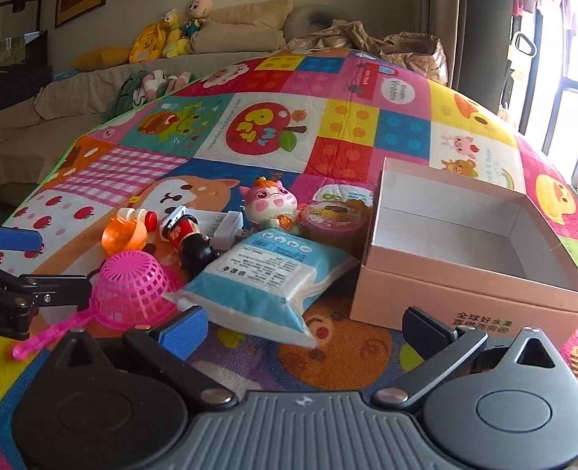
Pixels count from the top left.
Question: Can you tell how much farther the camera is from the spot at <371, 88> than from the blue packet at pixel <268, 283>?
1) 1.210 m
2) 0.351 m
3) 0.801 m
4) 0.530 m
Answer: 2

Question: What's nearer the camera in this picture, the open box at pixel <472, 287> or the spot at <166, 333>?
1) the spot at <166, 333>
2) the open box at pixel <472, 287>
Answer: 1

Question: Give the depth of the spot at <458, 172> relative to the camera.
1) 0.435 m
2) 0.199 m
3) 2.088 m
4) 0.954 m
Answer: 1

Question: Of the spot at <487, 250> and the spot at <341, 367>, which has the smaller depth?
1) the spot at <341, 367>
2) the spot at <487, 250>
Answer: 1

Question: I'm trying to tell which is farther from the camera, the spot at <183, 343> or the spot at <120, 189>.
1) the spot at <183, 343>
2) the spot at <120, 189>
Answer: 2

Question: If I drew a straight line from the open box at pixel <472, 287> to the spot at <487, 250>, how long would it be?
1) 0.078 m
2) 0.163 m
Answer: 2

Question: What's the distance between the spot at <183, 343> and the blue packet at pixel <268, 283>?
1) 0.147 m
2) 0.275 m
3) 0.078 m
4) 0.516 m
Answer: 3

